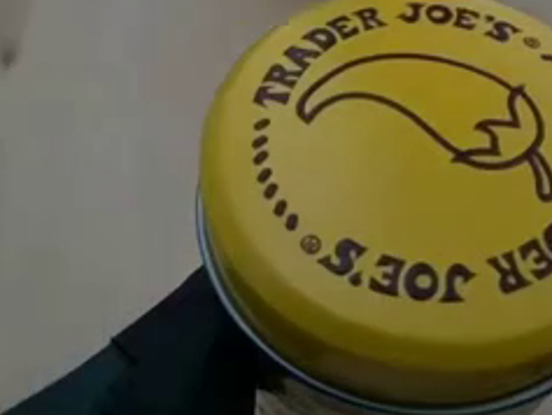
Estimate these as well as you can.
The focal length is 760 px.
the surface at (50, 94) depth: 27.5 cm
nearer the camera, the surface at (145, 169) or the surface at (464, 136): the surface at (464, 136)
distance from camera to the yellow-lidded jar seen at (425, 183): 7.3 cm
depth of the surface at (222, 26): 29.2 cm
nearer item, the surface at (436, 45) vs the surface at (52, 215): the surface at (436, 45)
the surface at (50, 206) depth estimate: 24.9 cm
